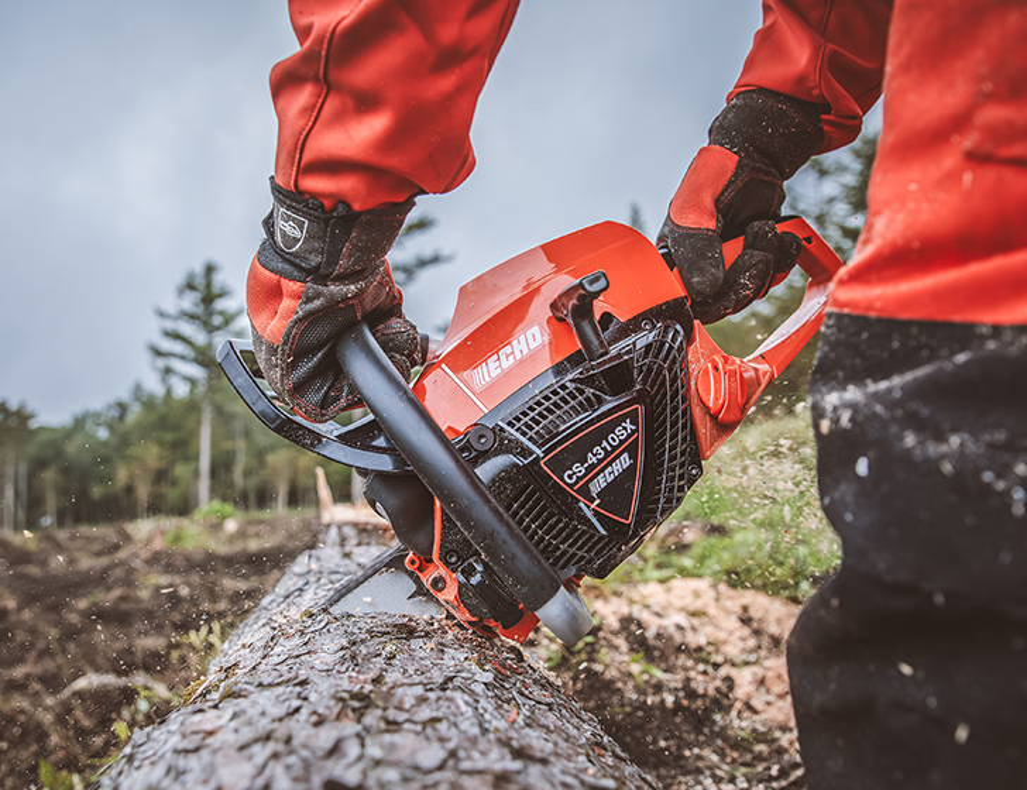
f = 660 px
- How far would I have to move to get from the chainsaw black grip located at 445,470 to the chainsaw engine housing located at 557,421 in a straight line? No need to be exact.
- 4 in
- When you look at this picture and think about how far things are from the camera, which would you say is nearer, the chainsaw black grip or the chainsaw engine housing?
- The chainsaw black grip
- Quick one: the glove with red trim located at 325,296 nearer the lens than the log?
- No
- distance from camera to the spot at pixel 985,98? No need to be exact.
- 9 in
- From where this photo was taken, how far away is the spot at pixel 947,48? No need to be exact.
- 10 in
